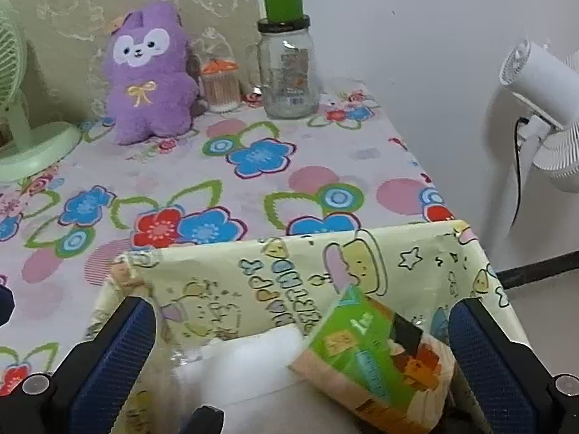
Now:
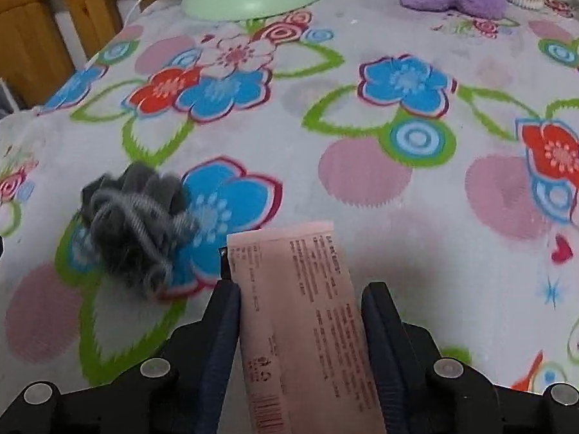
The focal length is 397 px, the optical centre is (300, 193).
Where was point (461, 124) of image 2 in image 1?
[103, 226]
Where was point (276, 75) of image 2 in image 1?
[24, 216]
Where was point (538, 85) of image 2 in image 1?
[176, 182]
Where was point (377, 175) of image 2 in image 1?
[46, 266]
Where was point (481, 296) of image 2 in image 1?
[71, 317]
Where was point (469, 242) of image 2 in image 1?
[75, 292]
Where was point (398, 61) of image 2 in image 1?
[87, 193]
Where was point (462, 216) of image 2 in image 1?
[77, 279]
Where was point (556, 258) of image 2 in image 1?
hidden
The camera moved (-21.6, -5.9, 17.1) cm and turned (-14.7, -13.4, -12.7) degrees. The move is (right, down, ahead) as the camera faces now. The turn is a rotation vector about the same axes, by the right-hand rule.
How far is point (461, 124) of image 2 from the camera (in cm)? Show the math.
Match in image 1: (103, 226)
Lens distortion: too large to triangulate
Estimated depth: about 24.5 cm
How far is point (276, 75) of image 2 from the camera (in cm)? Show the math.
Match in image 1: (24, 216)
Lens distortion: too large to triangulate
Estimated depth: about 30.0 cm
